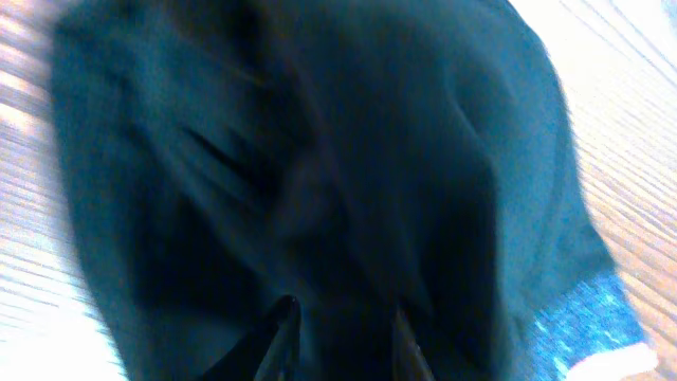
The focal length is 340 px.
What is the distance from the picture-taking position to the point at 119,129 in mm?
131

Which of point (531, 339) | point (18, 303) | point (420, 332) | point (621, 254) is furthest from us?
point (621, 254)

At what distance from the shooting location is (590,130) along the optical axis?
215 millimetres

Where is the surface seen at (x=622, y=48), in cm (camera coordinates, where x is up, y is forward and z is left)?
(9.7, 23.0, -19.0)

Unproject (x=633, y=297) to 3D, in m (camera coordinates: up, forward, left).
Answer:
(-0.068, 0.217, -0.186)

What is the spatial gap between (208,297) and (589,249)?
0.712 ft

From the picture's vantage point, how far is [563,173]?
20.5 centimetres

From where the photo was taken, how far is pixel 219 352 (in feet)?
0.450

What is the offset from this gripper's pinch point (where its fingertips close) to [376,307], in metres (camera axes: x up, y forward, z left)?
(-0.017, 0.056, -0.016)

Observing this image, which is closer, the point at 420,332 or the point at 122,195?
the point at 420,332

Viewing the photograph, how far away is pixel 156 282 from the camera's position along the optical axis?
0.431 ft

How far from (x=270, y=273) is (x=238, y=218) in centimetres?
2.7

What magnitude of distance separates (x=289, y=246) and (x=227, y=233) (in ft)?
0.085

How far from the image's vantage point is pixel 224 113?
0.144 metres

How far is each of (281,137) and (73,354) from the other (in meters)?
0.112

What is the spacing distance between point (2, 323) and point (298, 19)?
159 mm

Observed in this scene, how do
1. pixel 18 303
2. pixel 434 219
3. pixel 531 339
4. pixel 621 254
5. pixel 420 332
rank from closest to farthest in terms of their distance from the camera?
pixel 420 332 → pixel 18 303 → pixel 434 219 → pixel 531 339 → pixel 621 254

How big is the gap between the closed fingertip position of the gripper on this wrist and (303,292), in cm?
5.5

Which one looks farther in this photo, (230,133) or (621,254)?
(621,254)

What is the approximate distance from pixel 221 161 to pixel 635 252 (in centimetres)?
25.8

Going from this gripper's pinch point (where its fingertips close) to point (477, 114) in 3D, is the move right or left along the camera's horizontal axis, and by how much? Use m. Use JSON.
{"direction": "right", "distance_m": 0.074}

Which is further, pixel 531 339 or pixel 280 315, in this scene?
pixel 531 339

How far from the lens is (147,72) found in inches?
5.29

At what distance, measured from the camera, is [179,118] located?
0.138 meters

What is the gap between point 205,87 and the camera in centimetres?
14.3

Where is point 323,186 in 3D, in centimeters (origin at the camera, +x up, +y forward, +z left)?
(0.2, 15.3, 0.8)

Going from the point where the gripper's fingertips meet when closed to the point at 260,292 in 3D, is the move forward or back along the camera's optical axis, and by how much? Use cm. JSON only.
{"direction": "forward", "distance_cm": 4.8}
